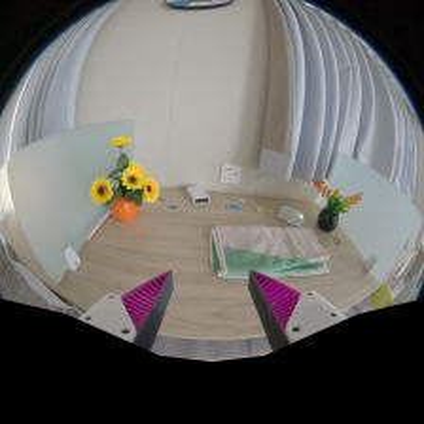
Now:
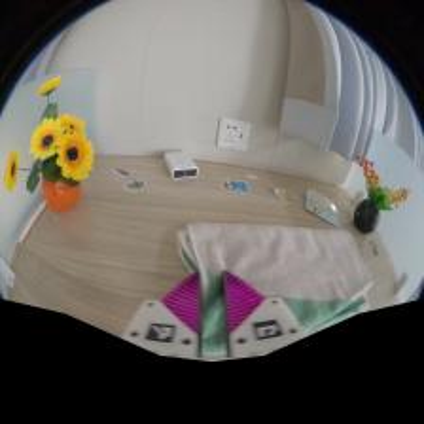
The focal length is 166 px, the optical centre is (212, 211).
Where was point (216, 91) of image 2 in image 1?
[218, 146]
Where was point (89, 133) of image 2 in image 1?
hidden
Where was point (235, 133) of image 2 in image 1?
[231, 173]
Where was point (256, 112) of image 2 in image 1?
[244, 158]
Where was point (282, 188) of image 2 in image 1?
[263, 206]
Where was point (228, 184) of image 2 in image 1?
[227, 206]
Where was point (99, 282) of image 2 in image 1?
[165, 253]
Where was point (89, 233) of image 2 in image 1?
[152, 232]
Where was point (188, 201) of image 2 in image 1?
[205, 216]
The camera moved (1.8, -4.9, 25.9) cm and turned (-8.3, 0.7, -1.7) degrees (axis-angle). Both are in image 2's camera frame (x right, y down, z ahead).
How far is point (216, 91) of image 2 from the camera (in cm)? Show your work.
Same point in image 1: (218, 146)
Lens distortion: too large to triangulate
Estimated depth ≈ 35.3 cm
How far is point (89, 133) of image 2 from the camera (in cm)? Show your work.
Same point in image 1: hidden, so can't triangulate
Estimated depth ≈ 38.8 cm
